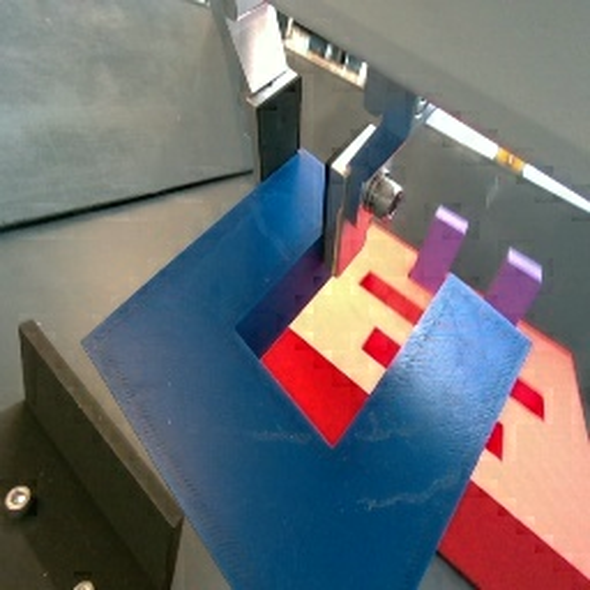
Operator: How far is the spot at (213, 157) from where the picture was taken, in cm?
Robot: 51 centimeters
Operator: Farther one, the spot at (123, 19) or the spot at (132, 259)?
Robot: the spot at (123, 19)
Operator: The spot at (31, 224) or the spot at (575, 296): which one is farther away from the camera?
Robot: the spot at (575, 296)
